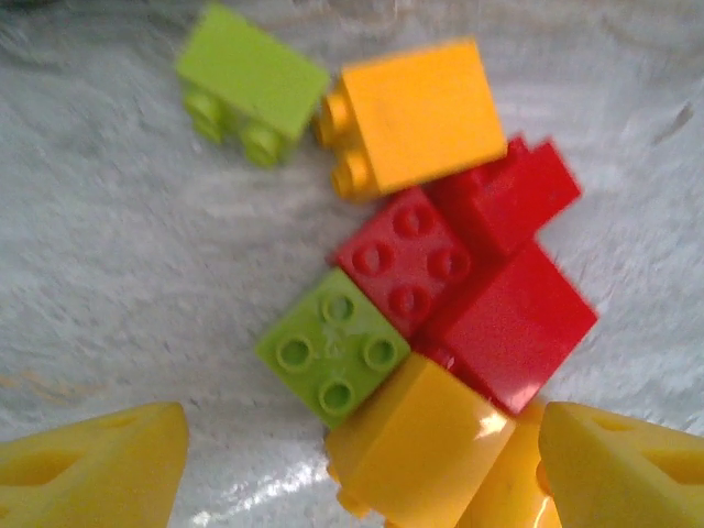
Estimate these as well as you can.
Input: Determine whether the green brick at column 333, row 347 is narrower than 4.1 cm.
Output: Yes
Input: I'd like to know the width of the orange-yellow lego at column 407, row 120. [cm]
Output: 3.2 cm
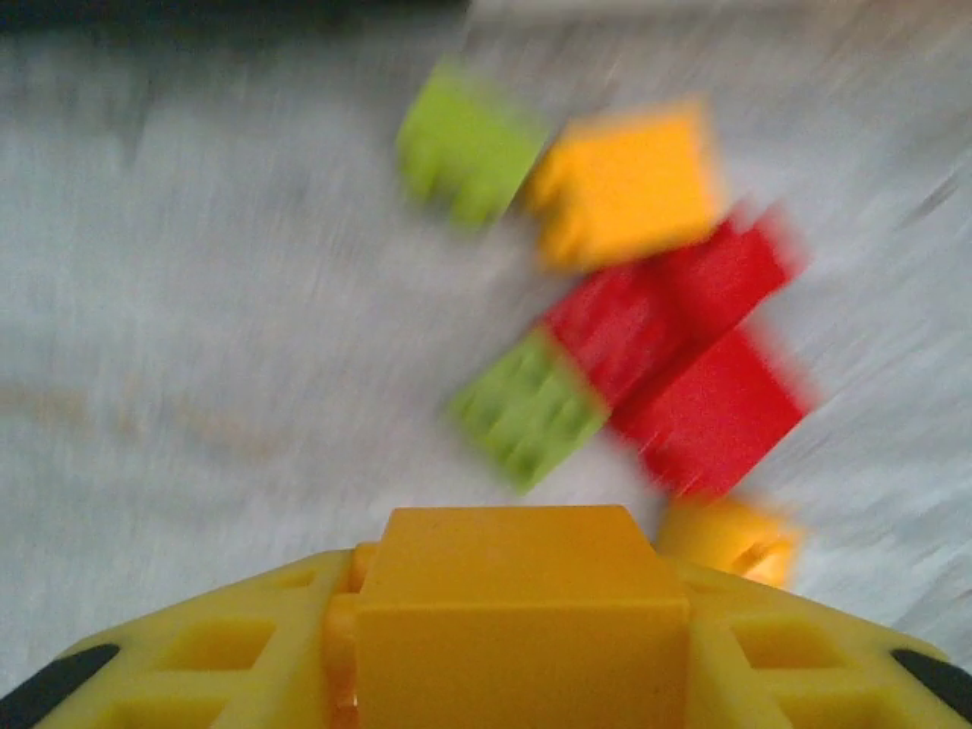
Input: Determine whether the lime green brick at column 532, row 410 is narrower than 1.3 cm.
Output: No
